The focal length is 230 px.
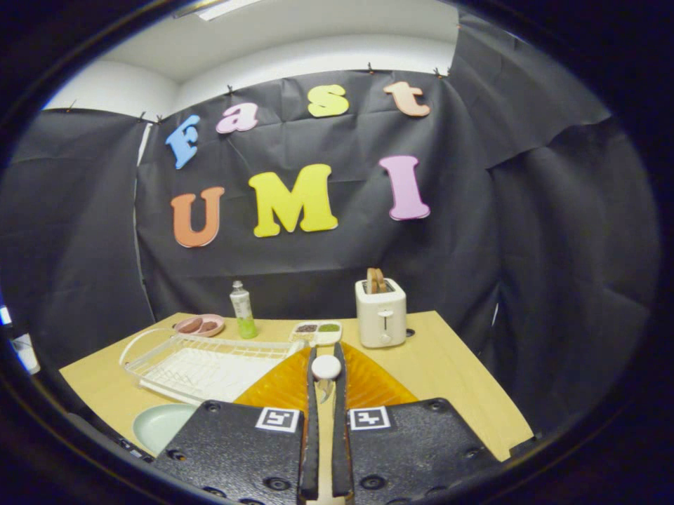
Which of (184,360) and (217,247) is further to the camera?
(217,247)

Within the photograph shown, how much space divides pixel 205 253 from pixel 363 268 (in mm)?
717

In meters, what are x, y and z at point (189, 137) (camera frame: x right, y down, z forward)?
(-0.795, -0.731, 0.871)

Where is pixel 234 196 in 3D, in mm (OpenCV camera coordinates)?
(-448, -286, 899)

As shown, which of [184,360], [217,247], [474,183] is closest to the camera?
[184,360]

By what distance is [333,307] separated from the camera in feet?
2.917

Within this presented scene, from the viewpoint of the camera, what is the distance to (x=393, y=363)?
0.453 metres

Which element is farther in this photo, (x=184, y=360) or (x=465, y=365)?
(x=184, y=360)

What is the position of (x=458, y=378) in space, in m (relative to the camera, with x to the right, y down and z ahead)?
(0.253, 0.293, 0.341)

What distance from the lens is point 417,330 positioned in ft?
2.055

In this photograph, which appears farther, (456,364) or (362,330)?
(362,330)

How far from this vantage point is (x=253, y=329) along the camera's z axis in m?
0.663

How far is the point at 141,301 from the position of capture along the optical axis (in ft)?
2.797

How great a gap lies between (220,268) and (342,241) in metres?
0.563

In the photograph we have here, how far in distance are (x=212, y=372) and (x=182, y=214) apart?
0.883 m

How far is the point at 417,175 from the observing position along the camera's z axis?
32.31 inches

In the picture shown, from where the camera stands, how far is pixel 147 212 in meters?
0.888

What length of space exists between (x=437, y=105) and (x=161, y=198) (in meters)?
1.489

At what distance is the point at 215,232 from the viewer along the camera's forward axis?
3.005 ft

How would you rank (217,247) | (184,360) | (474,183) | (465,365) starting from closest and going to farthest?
(465,365), (184,360), (474,183), (217,247)

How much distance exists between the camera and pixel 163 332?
2.067ft

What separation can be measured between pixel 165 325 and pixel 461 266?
1275 mm

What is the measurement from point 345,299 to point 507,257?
709mm
